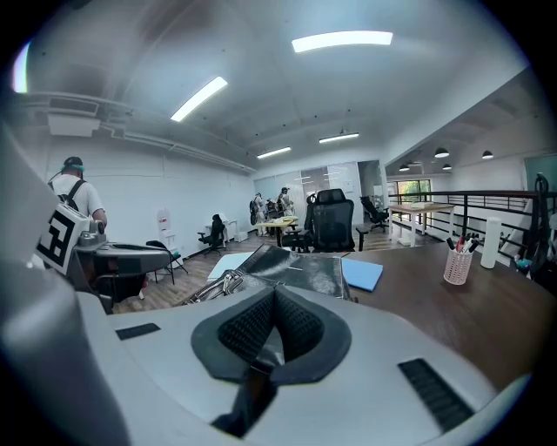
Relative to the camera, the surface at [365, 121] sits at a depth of 3.40 metres.
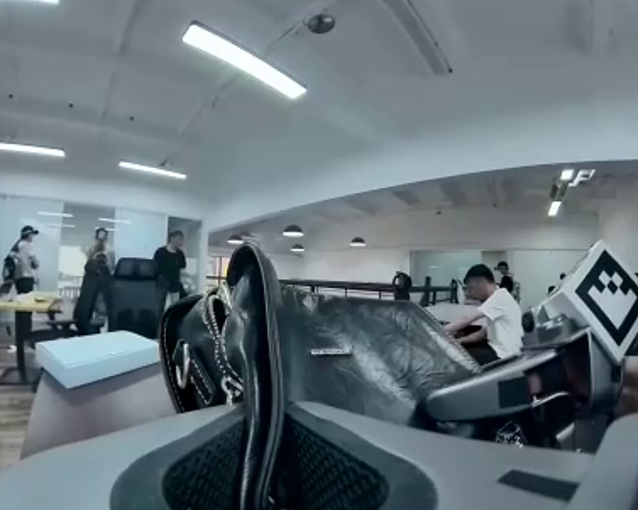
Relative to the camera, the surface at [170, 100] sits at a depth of 3.38 metres.
